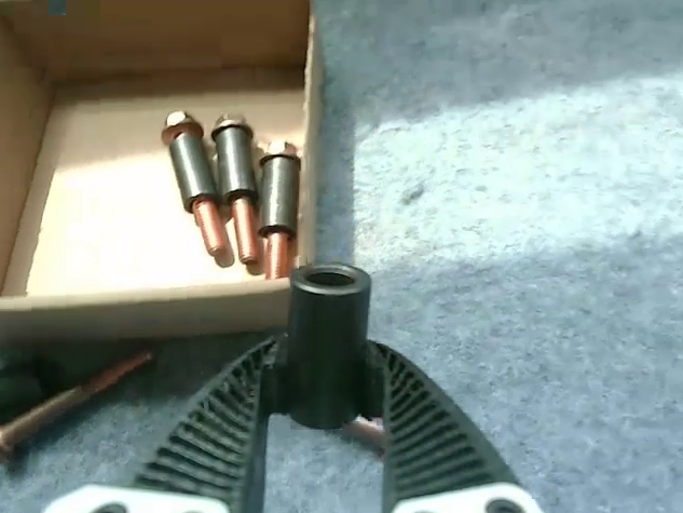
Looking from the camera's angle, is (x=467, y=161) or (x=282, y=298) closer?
(x=282, y=298)

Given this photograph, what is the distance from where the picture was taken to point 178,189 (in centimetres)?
24.7

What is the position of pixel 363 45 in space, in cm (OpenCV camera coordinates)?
(1.2, -11.8, 27.3)

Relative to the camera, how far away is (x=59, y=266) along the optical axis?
23.7 cm

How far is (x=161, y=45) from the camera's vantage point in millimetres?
260

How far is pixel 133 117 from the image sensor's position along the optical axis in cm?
26.7

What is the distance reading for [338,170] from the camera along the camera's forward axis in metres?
0.245

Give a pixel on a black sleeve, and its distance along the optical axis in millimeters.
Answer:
(328, 322), 105 millimeters

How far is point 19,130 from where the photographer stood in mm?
251

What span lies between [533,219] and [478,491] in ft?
0.567

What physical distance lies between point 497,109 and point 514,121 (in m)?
0.011

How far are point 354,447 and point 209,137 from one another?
0.168m

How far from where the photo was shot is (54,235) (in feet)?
0.801

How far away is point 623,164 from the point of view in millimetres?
230

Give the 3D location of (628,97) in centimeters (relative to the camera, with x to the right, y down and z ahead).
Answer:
(14.5, -8.0, 24.4)

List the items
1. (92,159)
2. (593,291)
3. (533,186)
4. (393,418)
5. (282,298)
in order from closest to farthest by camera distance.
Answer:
1. (393,418)
2. (282,298)
3. (593,291)
4. (533,186)
5. (92,159)

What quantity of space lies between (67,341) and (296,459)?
0.118 meters

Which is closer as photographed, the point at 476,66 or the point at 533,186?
the point at 533,186
